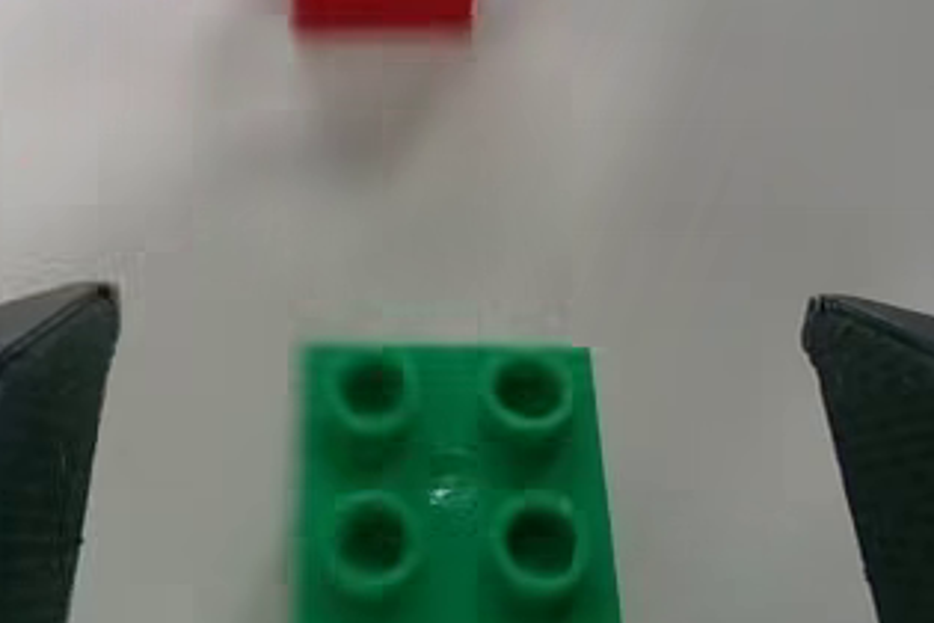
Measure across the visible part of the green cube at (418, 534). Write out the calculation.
True size ≈ 3.3 cm
Endpoints: (294, 533), (612, 538)
Size in pixels = sqrt((612 - 294)^2 + (538 - 533)^2) = 318 px
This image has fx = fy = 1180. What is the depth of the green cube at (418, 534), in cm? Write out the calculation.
Depth = focal length * true size / size in pixels = 1180 * 3.3 / 318 = 12.2 cm
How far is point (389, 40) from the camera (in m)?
0.210
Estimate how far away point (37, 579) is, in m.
0.078
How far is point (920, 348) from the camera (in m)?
0.086
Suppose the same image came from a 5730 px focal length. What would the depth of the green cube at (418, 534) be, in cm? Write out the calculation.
Depth = focal length * true size / size in pixels = 5730 * 3.3 / 318 = 59.5 cm
